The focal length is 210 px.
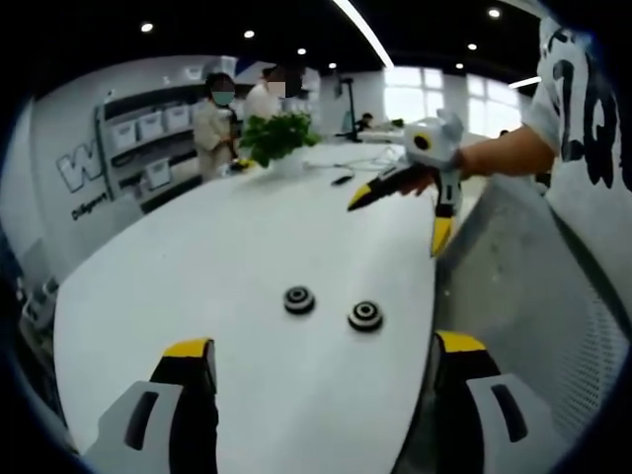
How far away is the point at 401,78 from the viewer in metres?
3.491

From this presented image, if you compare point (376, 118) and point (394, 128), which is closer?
point (394, 128)

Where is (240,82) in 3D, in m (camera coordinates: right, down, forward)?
(-1.080, -2.151, 2.068)

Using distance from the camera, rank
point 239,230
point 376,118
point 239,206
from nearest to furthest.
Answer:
1. point 239,230
2. point 239,206
3. point 376,118

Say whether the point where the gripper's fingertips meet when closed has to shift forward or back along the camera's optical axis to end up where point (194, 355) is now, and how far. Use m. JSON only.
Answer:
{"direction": "back", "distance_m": 0.040}

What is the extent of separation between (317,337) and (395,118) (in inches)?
199.88

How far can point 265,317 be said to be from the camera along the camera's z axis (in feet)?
0.907

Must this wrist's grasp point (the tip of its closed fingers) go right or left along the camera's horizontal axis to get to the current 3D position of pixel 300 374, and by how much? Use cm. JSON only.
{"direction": "left", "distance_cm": 2.6}

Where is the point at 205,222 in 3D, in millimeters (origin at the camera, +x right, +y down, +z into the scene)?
(-361, -64, 591)

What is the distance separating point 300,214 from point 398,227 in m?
0.250

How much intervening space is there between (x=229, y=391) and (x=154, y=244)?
555 mm

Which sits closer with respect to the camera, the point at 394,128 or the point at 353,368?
the point at 353,368

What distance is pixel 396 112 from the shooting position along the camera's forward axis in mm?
3922

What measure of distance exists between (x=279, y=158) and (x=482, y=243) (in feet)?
2.606

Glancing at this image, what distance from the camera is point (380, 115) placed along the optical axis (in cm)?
409.0

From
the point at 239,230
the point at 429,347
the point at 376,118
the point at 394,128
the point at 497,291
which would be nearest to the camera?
the point at 497,291

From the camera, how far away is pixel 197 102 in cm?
192.0

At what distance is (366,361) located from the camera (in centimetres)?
20.8

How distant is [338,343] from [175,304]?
0.290m

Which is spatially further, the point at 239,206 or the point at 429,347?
the point at 239,206

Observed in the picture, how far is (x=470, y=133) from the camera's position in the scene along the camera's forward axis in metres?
3.387

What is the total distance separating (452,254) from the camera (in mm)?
317

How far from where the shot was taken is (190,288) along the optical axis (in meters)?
0.336

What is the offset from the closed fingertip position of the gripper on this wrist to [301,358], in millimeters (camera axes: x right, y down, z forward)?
(-26, 77, 104)

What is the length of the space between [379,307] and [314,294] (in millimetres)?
101

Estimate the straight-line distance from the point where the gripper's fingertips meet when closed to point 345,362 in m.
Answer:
0.125

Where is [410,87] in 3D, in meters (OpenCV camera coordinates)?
(2.033, -3.543, 3.518)
